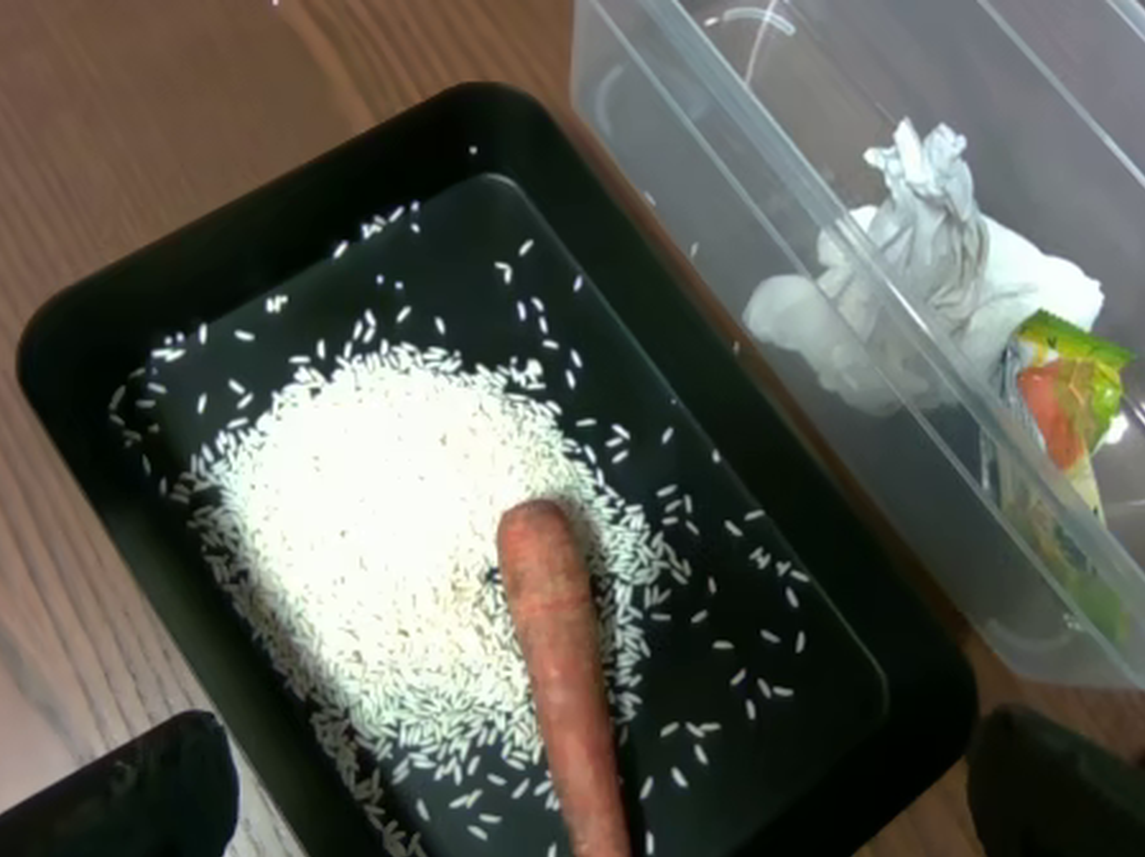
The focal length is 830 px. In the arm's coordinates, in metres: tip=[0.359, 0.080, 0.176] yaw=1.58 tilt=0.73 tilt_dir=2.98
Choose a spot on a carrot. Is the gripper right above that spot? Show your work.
Carrot: pixel (546, 577)
Where the gripper would land: (510, 709)
Error right in the image ≈ 0.009 m
Error up in the image ≈ 0.040 m
Image right, in the arm's axes = (cos(yaw), sin(yaw)) = (cos(1.58), sin(1.58)) = (-0.009, 1.000)
Image up, in the arm's axes = (-sin(yaw), cos(yaw)) = (-1.000, -0.009)
Move = error right · image right + error up · image up = 0.009 · (-0.009, 1.000) + 0.040 · (-1.000, -0.009) = (-0.040, 0.009) m
New position = tip + move = (0.359, 0.080) + (-0.040, 0.009) = (0.319, 0.089) m
Distance to move = √((-0.040)² + 0.009²) = 0.041 m
Lined up (within 0.02 m)? 0.041 ≥ 0.02, so no
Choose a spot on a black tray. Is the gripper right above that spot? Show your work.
Black tray: pixel (819, 766)
Where the gripper would land: (510, 709)
Error right in the image ≈ 0.104 m
Error up in the image ≈ -0.018 m
Image right, in the arm's axes = (cos(yaw), sin(yaw)) = (cos(1.58), sin(1.58)) = (-0.009, 1.000)
Image up, in the arm's axes = (-sin(yaw), cos(yaw)) = (-1.000, -0.009)
Move = error right · image right + error up · image up = 0.104 · (-0.009, 1.000) + (-0.018) · (-1.000, -0.009) = (0.017, 0.104) m
New position = tip + move = (0.359, 0.080) + (0.017, 0.104) = (0.376, 0.184) m
Distance to move = √(0.017² + 0.104²) = 0.105 m
Lined up (within 0.02 m)? 0.105 ≥ 0.02, so no
